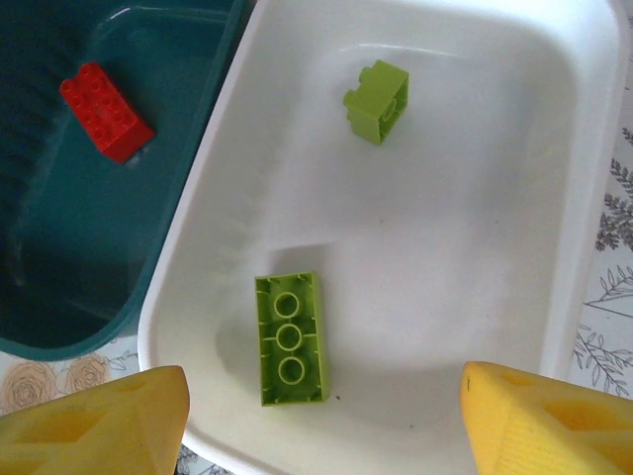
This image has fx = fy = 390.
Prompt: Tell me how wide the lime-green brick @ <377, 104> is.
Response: 0.04 m

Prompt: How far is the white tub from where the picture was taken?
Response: 0.21 m

